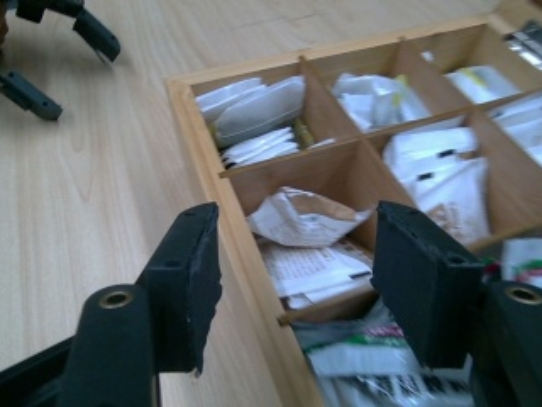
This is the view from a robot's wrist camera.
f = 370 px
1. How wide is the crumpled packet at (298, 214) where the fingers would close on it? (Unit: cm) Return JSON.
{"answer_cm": 2.7}
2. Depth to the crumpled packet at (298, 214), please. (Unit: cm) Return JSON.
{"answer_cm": 17.9}
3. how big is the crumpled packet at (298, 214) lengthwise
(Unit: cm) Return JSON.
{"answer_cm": 4.7}
